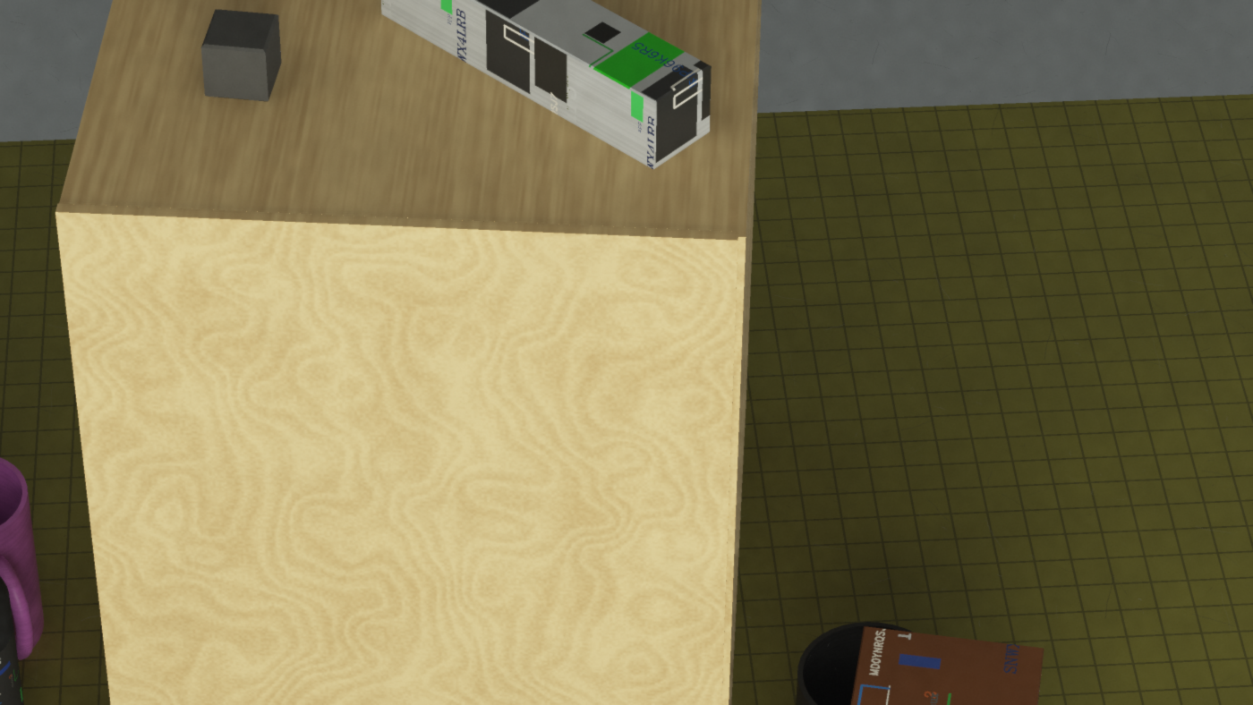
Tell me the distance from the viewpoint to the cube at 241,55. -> 6.1 feet
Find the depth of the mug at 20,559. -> 7.4 feet
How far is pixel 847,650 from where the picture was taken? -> 7.3 feet
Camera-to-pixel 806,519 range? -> 7.9 feet
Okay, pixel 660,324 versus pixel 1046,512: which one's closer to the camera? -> pixel 660,324
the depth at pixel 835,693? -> 7.3 feet
